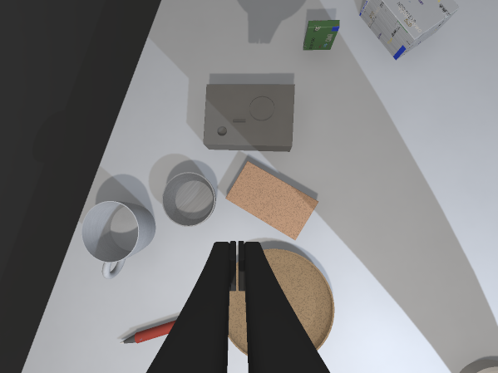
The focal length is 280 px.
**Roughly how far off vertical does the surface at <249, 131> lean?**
Around 90°.

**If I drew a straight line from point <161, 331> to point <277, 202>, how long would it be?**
Around 254 mm.

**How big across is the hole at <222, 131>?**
Around 14 mm.

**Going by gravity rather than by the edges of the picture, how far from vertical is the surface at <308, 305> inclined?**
Around 90°.

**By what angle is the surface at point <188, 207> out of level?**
Around 0°.

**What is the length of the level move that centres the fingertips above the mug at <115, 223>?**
Around 195 mm.

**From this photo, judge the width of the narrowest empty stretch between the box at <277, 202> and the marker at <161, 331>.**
Around 182 mm.

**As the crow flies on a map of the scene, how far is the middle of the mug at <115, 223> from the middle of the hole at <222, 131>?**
Around 201 mm.

